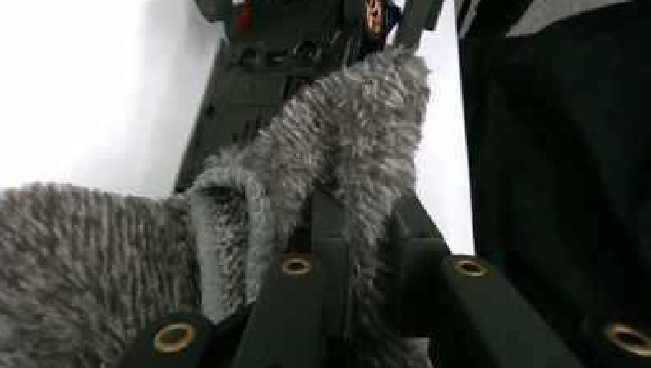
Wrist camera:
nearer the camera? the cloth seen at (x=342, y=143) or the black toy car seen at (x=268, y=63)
cloth

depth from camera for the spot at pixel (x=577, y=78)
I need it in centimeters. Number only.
26.2

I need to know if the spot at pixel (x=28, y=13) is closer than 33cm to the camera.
Yes

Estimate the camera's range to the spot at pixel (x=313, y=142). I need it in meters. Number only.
0.098

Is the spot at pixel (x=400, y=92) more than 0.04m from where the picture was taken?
Yes

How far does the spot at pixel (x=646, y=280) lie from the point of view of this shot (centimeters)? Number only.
20.8

